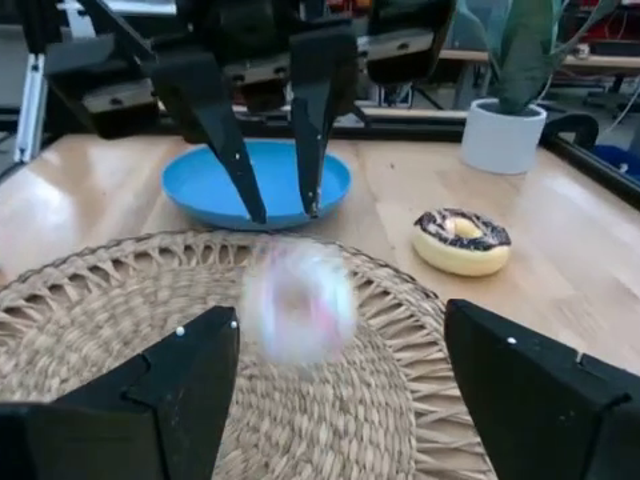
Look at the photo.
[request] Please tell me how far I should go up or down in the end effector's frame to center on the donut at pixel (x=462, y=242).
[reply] down by 65 millimetres
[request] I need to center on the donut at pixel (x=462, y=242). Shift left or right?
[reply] right
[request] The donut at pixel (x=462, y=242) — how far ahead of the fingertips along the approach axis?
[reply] approx. 238 millimetres
